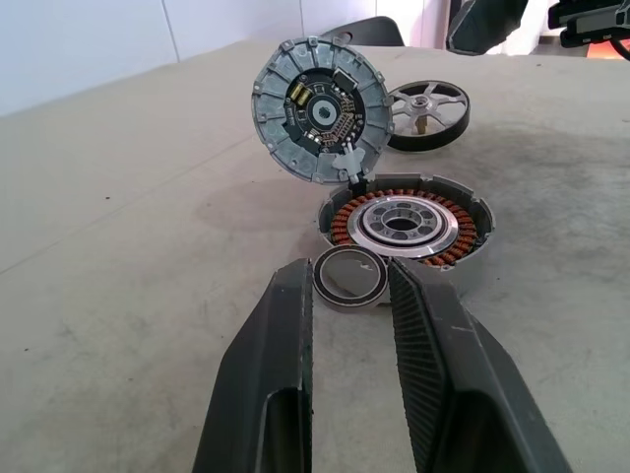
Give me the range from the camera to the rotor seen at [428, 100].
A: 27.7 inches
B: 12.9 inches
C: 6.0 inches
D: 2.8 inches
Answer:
B
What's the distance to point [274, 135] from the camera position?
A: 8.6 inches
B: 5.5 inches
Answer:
A
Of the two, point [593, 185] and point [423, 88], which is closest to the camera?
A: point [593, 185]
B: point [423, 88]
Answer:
A
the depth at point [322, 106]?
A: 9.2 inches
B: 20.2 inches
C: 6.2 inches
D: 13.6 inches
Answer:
A
